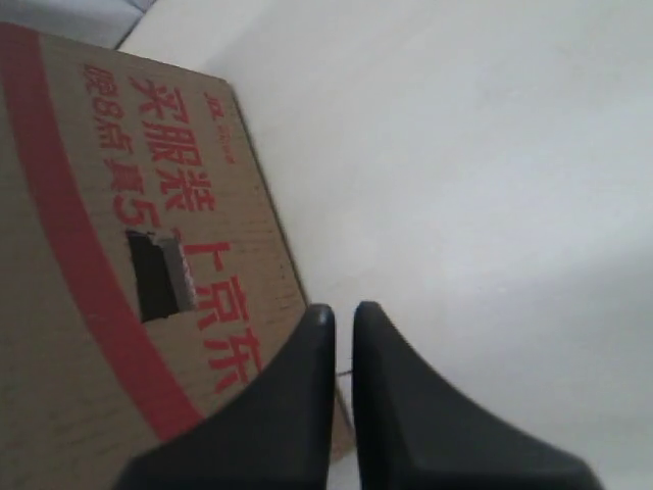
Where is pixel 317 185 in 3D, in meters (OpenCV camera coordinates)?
(-0.005, -0.024, 0.314)

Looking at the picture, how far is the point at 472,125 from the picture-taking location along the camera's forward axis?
25.6 cm

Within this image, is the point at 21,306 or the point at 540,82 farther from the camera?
the point at 540,82

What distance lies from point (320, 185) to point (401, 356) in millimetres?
229

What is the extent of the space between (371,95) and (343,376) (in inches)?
6.55

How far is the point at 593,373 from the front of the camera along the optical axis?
221 millimetres

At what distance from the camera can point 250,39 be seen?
0.35m

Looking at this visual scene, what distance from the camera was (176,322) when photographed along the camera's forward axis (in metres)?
0.24

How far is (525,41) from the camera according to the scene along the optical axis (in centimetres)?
24.3

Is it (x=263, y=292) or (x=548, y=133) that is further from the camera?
(x=263, y=292)

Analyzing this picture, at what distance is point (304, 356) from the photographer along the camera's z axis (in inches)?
3.48

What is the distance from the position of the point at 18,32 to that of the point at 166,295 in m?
0.14

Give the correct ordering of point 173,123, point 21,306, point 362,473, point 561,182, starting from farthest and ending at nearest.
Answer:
point 173,123 → point 561,182 → point 21,306 → point 362,473

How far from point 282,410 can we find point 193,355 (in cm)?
17.9

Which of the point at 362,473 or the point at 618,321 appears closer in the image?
the point at 362,473

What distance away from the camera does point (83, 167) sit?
0.748 feet

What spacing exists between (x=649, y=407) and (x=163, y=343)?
0.21m

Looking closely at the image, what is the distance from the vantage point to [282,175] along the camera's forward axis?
0.33 metres

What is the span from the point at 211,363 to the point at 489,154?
0.17 metres

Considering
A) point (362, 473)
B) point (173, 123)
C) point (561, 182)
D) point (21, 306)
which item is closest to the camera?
point (362, 473)

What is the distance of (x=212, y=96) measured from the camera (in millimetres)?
333

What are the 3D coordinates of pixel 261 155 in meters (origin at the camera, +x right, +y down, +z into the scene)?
(-0.043, -0.047, 0.343)

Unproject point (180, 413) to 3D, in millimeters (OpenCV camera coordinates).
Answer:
(-63, 82, 219)
